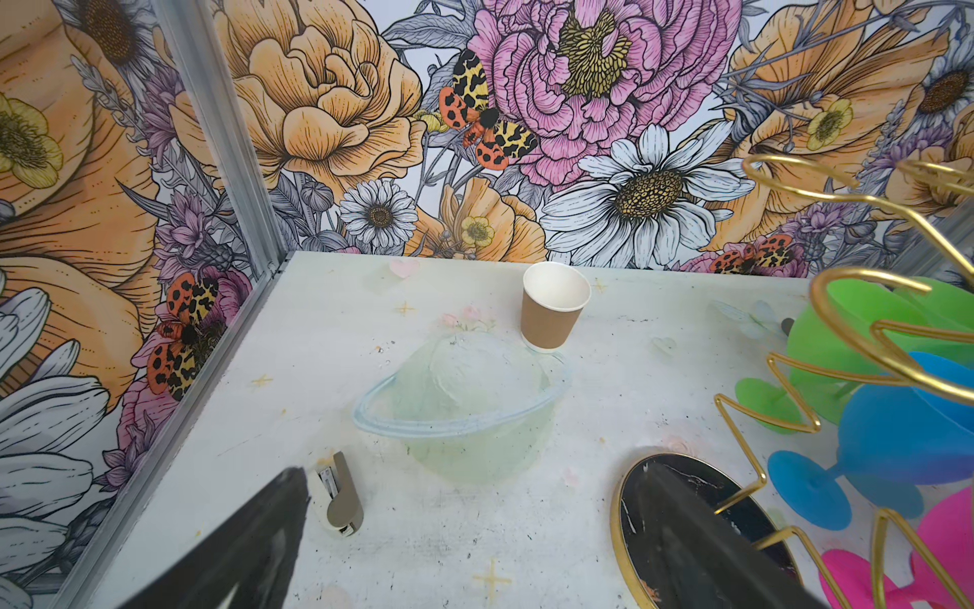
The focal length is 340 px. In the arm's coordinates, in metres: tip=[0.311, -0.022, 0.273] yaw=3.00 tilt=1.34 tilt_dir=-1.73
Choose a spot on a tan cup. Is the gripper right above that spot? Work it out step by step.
Tan cup: pixel (556, 286)
Going straight down, the gripper lands: below the picture
Error right in the picture ~ 0.127 m
Error up in the picture ~ 0.316 m
Picture right, in the arm's axes = (cos(yaw), sin(yaw)) = (cos(3.00), sin(3.00)) = (-0.990, 0.141)
Picture up, in the arm's axes = (-sin(yaw), cos(yaw)) = (-0.141, -0.990)
Move = error right * picture right + error up * picture up = 0.127 * (-0.990, 0.141) + 0.316 * (-0.141, -0.990) = (-0.170, -0.295) m
Goal = tip + move = (0.311, -0.022) + (-0.170, -0.295) = (0.141, -0.317) m
Distance to move = sqrt((-0.170)**2 + (-0.295)**2) = 0.340 m
Lined up (within 0.02 m)? 0.340 >= 0.02, so no
